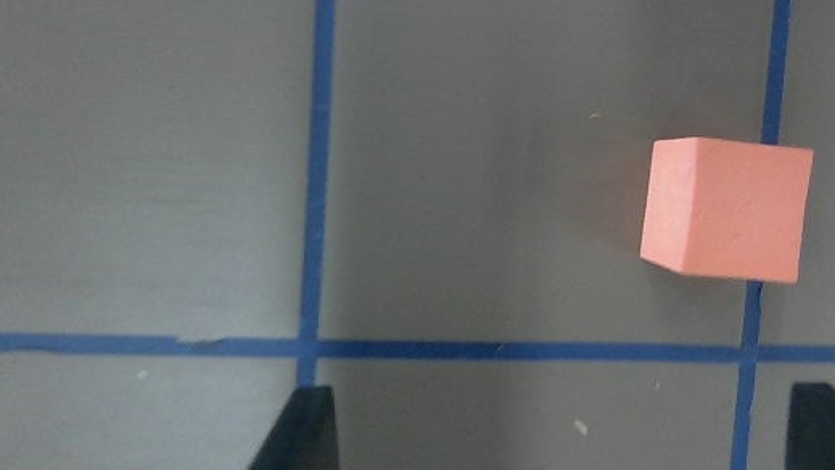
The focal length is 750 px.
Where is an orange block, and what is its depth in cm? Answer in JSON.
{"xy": [726, 200], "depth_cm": 34.6}
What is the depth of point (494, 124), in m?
0.389
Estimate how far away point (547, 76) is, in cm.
39.1
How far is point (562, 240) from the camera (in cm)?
39.9
